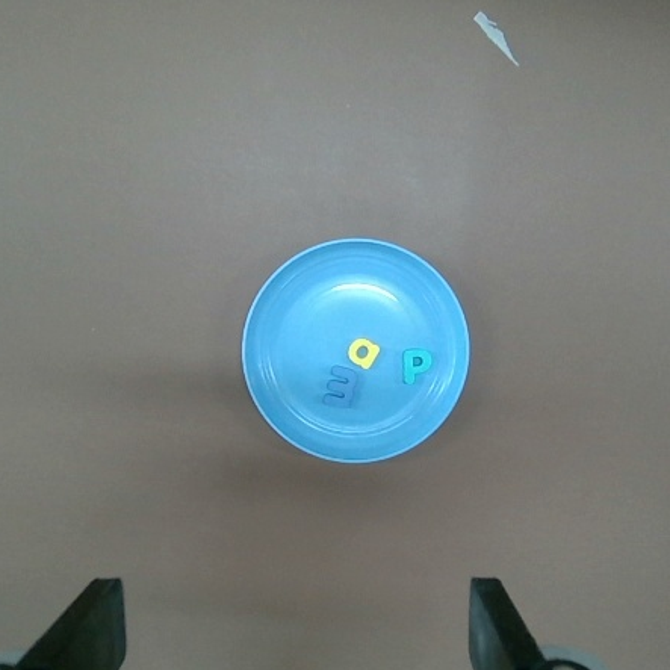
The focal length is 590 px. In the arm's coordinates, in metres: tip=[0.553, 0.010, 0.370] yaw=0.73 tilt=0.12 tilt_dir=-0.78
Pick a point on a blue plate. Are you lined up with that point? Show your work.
Blue plate: pixel (356, 333)
Where the gripper would land: (321, 356)
Gap right in the image ≈ 0.032 m
Gap up in the image ≈ 0.019 m
Image right, in the arm's axes = (cos(yaw), sin(yaw)) = (cos(0.73), sin(0.73)) = (0.745, 0.667)
Image up, in the arm's axes = (-sin(yaw), cos(yaw)) = (-0.667, 0.745)
Move = gap right · image right + gap up · image up = 0.032 · (0.745, 0.667) + 0.019 · (-0.667, 0.745) = (0.011, 0.035) m
Target = tip + move = (0.553, 0.010) + (0.011, 0.035) = (0.564, 0.045) m
Distance to move = √(0.011² + 0.035²) = 0.037 m
Lined up (within 0.02 m)? 0.037 ≥ 0.02, so no
